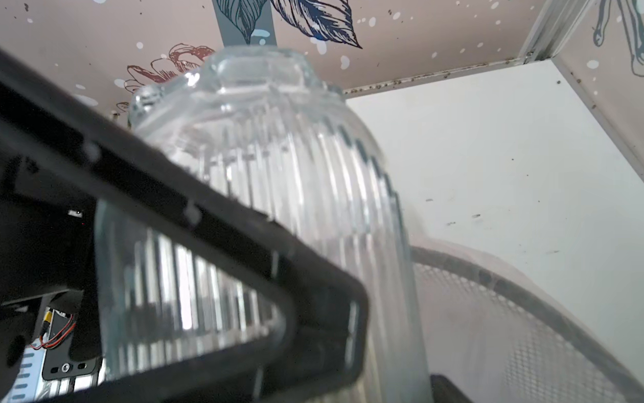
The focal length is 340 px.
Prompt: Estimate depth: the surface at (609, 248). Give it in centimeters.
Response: 47cm, roughly.

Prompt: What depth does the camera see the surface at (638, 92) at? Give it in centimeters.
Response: That's 54cm.

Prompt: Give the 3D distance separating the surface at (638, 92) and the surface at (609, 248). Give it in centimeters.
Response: Roughly 23cm.

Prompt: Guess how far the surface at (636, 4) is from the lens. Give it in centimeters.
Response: That's 53cm.

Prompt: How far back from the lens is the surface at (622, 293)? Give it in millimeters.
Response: It's about 447mm away.

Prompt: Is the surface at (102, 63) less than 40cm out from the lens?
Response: nope

